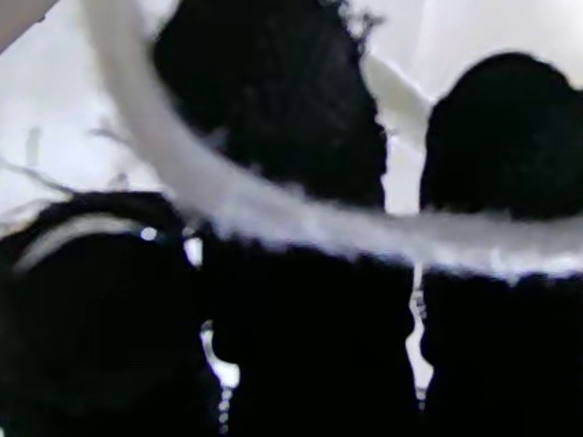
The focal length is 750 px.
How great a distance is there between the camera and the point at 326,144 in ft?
0.263

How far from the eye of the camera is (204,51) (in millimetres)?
79

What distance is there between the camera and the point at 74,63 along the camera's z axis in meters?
0.443

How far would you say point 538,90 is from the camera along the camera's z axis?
90 millimetres

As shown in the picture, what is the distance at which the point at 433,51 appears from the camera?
51.1 centimetres

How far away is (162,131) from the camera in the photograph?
8.1 cm

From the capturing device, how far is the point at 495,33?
0.524 m

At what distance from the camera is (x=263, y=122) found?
7.8cm

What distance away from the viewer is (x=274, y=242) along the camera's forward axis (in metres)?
0.083
